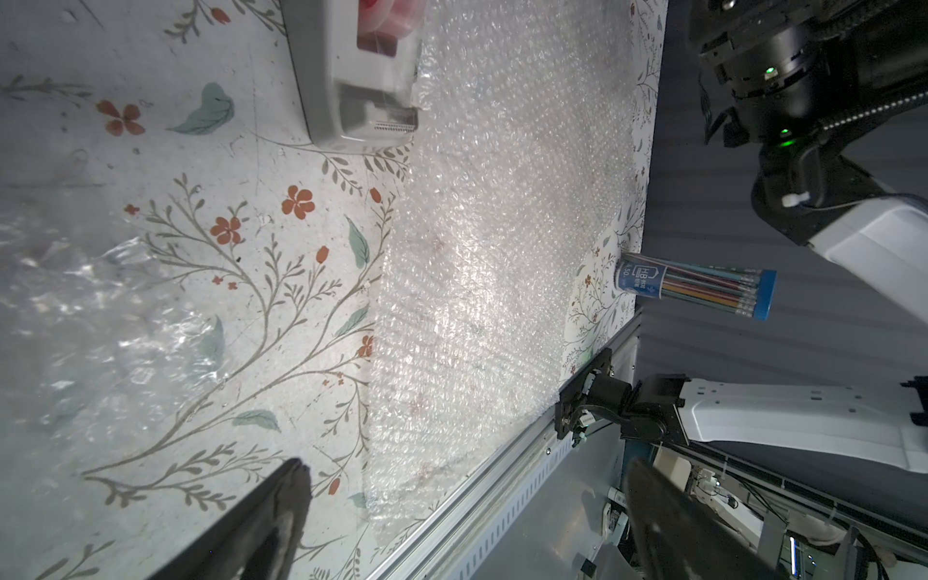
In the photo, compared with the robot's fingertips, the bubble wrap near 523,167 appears higher.
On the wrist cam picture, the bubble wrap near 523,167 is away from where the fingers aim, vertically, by 4.4 cm up.
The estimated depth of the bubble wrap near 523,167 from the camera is 32.0 cm.
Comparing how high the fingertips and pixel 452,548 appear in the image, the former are higher.
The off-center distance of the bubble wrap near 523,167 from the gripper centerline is 5.9 cm right.
